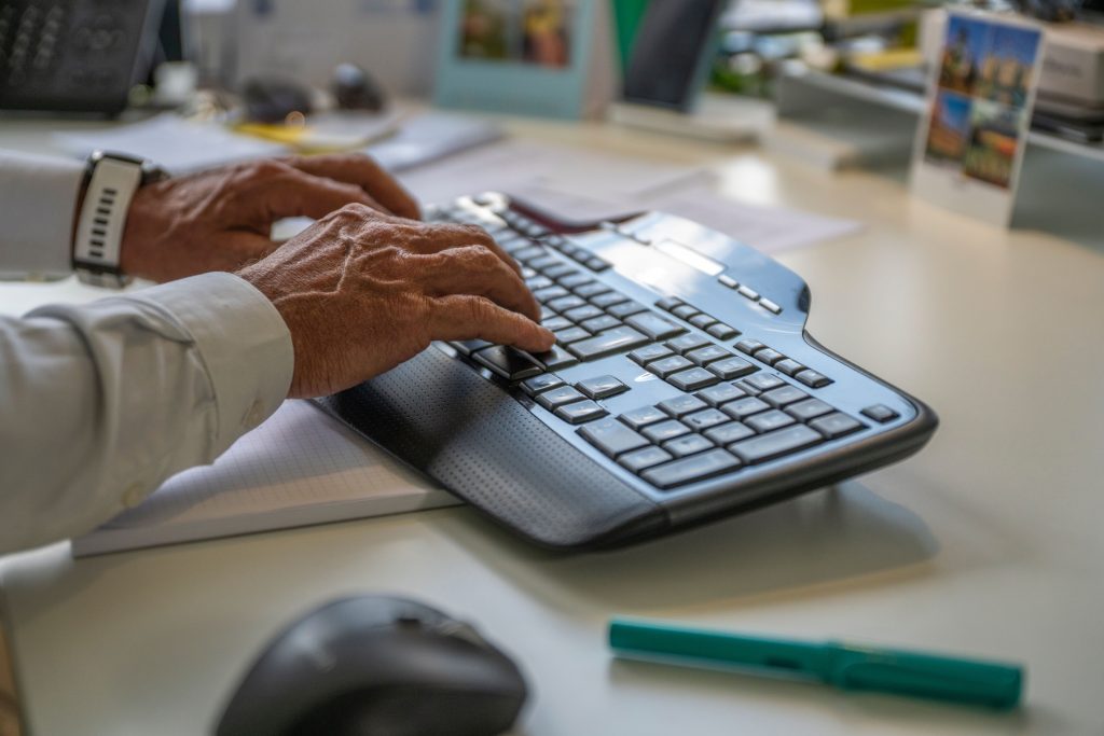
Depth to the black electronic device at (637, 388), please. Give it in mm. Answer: I'd say 819 mm.
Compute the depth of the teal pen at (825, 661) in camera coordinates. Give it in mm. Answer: About 684 mm.
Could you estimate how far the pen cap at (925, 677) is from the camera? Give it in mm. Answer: Looks like 677 mm.
